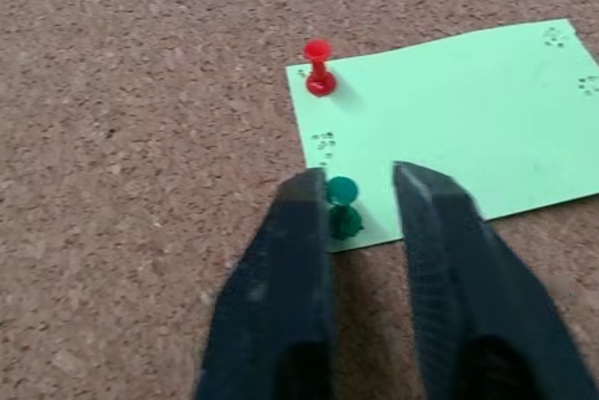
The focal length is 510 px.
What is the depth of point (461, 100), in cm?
12.4
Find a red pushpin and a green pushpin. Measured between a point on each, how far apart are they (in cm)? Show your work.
Red pushpin: at (319, 67), depth ≈ 12.1 cm
Green pushpin: at (343, 207), depth ≈ 10.2 cm
Difference across the image ≈ 3.1 cm
Depth difference = 12.1 - 10.2 = 1.9 cm
Straight-line distance = sqrt(difference across the image^2 + depth difference^2) = sqrt(3.1^2 + 1.9^2) = 3.6 cm
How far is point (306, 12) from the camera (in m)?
0.143
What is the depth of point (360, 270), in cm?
10.1
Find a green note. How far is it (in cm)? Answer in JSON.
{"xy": [488, 130], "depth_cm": 11.9}
